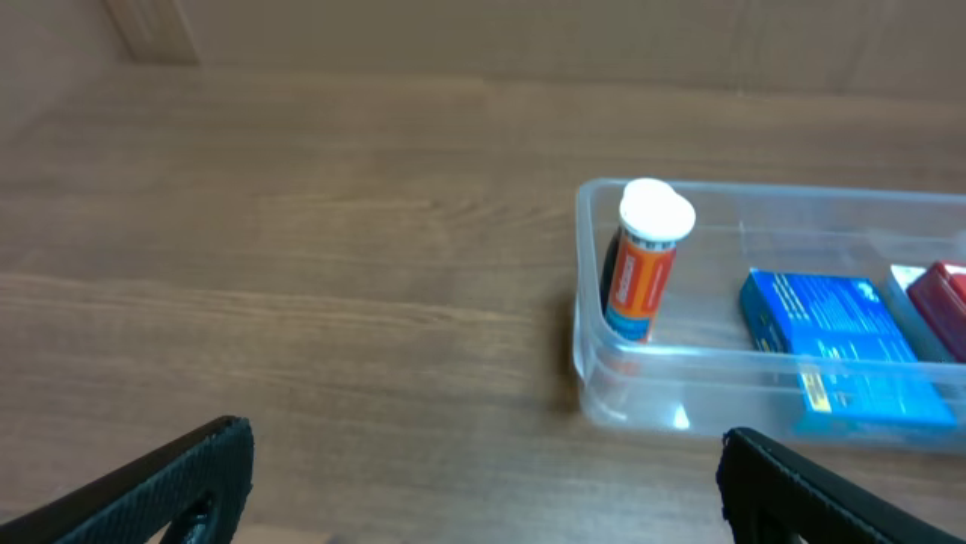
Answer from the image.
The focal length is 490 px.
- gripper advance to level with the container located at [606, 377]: 5.1 inches.
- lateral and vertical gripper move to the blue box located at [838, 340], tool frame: 8.6 inches right and 3.8 inches down.
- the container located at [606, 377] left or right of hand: Right.
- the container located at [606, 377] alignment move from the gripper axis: 2.4 inches right and 3.4 inches down.
